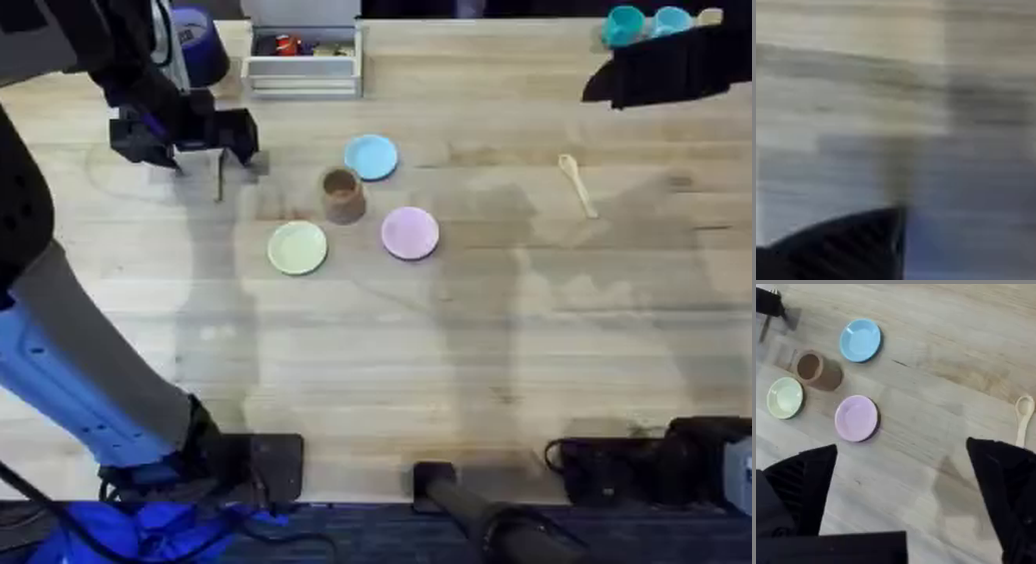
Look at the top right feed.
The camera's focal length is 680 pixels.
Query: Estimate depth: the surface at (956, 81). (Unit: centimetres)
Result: The depth is 19.3 cm.
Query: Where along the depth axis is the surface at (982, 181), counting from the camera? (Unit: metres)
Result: 0.202 m.
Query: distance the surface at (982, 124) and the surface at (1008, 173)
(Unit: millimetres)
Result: It comes to 17 mm.
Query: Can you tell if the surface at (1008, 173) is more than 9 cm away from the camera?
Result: Yes
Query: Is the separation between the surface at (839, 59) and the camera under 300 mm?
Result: Yes
